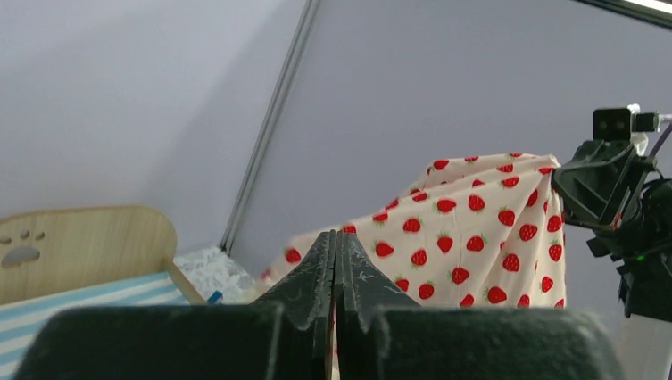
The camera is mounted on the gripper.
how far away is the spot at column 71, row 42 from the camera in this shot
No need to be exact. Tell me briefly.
About 63cm.
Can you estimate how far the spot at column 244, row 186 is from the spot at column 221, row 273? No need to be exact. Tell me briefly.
Around 26cm.
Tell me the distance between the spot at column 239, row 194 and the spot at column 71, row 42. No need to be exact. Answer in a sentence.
The distance is about 62cm.
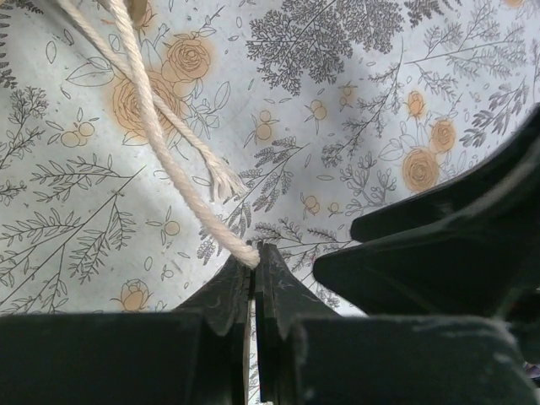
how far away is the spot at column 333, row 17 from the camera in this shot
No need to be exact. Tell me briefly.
About 27cm.
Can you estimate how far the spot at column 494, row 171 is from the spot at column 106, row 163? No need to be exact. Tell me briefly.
Around 21cm.
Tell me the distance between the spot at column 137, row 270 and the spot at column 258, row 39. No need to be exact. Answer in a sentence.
The distance is about 17cm.
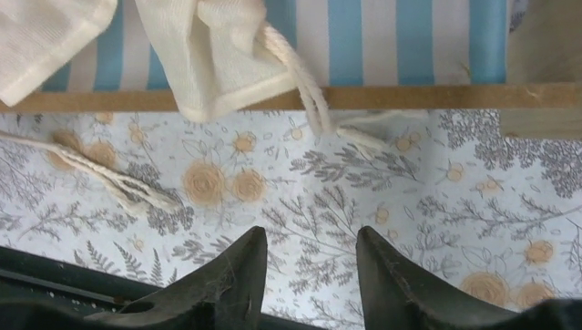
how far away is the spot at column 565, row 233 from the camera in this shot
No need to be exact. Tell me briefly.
About 30cm.
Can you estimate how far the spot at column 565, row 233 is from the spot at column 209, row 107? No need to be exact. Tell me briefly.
Around 29cm.
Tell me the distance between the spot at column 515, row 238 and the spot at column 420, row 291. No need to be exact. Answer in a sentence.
The distance is about 27cm.
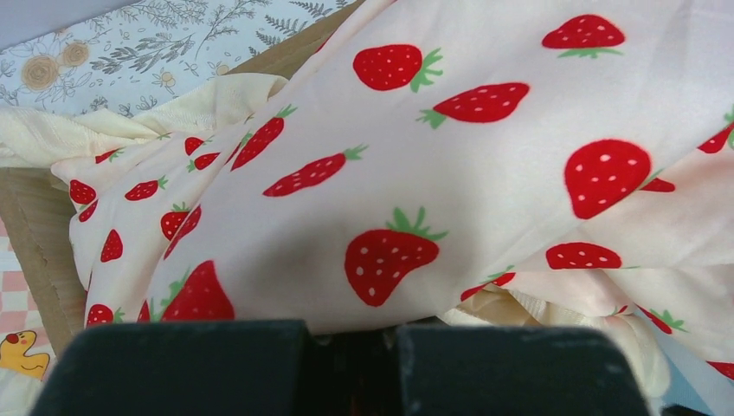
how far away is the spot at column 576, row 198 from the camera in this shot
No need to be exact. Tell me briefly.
About 9cm.
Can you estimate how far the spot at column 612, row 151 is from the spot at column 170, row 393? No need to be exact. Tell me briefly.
Around 11cm.
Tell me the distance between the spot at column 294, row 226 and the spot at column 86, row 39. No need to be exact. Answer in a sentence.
The distance is about 44cm.
